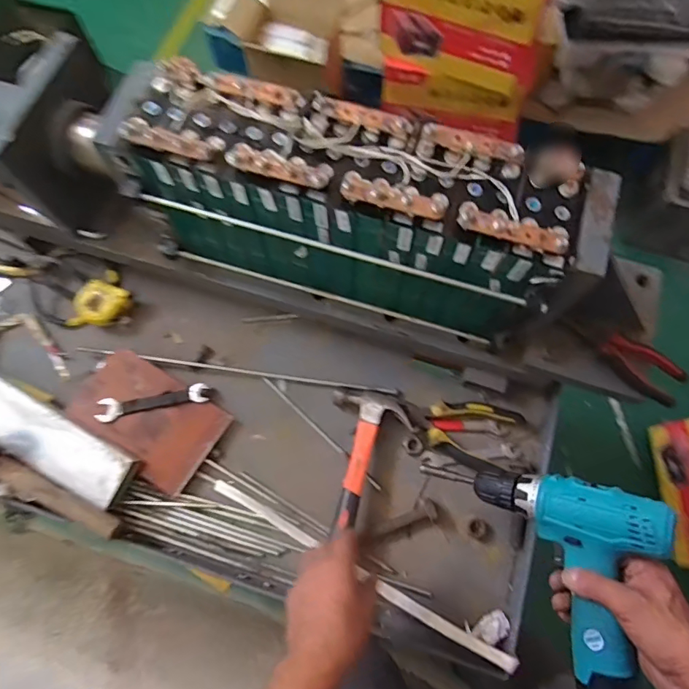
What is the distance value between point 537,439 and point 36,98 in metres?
0.807

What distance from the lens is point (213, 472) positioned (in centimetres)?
68.7

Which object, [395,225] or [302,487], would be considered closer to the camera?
[395,225]

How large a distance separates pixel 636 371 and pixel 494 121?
2.958 ft

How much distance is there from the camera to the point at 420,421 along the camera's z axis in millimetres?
702

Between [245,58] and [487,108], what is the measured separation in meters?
0.788

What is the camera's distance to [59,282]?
77.1 cm

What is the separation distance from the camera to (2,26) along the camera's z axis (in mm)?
1564

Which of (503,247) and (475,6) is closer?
(503,247)

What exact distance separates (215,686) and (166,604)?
240 mm

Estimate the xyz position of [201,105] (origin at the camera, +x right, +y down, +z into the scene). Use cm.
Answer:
(-15.7, -26.2, 51.8)

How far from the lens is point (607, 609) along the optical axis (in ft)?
1.402

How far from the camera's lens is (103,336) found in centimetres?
74.5

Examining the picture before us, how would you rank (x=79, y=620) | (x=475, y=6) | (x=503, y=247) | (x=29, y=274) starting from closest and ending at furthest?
(x=503, y=247) < (x=29, y=274) < (x=475, y=6) < (x=79, y=620)

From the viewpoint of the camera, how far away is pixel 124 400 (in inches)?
27.49

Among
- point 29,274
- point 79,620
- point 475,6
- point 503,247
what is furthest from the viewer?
point 79,620

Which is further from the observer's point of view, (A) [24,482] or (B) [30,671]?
(B) [30,671]

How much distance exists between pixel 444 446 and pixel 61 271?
0.662 metres

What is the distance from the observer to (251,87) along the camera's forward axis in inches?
20.43

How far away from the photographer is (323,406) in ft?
2.357

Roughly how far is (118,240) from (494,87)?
92.7cm

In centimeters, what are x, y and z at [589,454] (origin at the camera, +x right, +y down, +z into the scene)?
(72.1, 32.3, 139.1)

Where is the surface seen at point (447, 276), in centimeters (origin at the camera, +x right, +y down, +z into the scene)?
(11.6, -7.7, 53.6)
